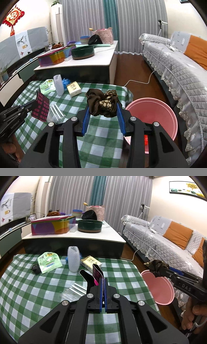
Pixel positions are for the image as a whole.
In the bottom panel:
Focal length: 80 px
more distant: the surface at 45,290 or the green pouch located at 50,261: green pouch located at 50,261
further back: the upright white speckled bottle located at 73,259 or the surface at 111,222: surface at 111,222
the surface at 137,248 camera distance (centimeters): 108.8
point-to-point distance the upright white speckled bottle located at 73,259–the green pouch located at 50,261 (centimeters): 11.6
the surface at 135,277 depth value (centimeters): 31.4
